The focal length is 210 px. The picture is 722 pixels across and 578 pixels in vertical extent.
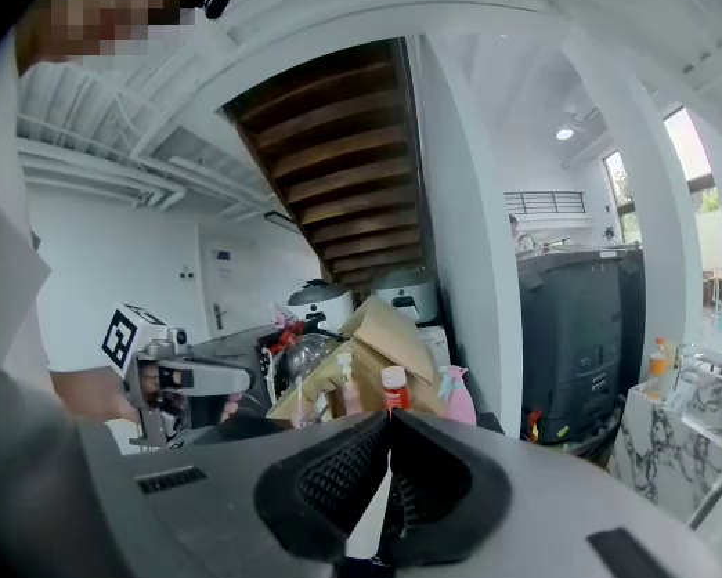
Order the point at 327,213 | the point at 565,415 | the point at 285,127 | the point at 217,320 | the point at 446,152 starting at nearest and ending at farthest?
1. the point at 565,415
2. the point at 446,152
3. the point at 285,127
4. the point at 327,213
5. the point at 217,320

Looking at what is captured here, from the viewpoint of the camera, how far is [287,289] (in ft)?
11.985

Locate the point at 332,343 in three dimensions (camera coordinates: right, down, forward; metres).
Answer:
(-0.144, 0.269, 1.014)

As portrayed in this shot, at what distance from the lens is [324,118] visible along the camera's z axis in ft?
4.417

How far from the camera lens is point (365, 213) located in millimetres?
2153

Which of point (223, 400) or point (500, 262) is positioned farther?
point (500, 262)

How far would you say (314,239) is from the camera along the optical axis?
2.333m

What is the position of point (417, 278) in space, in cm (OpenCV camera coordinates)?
(43.1, -8.3, 156.7)

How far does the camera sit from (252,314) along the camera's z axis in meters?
2.930

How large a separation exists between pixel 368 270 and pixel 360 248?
35.3 centimetres

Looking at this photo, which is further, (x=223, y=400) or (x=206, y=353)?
(x=206, y=353)

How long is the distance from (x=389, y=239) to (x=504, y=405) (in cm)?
202.7

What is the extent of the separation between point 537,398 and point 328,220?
7.438 ft

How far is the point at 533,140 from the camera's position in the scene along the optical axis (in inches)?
70.23

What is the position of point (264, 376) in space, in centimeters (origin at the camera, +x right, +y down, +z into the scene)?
(-43.5, 38.0, 85.6)

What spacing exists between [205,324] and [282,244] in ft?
6.428

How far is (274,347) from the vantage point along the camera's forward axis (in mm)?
891

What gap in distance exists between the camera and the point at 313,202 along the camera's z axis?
202.7 cm

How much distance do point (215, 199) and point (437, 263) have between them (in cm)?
306.3

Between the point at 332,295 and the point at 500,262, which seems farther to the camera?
the point at 332,295

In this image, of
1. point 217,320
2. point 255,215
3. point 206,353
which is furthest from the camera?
point 255,215

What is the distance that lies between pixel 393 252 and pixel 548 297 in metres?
1.959

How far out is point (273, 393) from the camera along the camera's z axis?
2.762 ft
